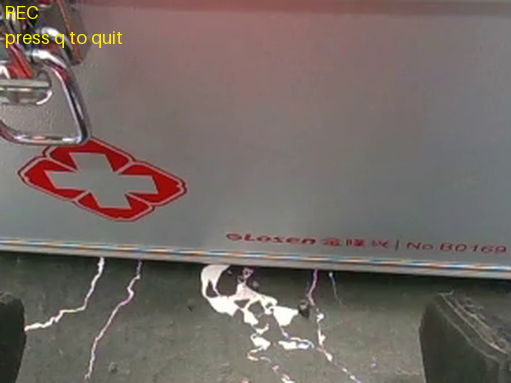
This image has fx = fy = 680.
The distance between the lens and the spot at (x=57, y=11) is 110 mm.
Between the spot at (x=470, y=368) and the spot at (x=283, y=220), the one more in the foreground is the spot at (x=470, y=368).
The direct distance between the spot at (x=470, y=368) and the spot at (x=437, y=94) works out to 49 mm.
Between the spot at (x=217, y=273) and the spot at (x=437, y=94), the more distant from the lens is the spot at (x=217, y=273).
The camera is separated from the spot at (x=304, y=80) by 126 mm.
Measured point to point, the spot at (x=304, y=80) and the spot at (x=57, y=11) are 44 mm apart.
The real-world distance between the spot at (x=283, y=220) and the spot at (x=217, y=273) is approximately 39 mm.
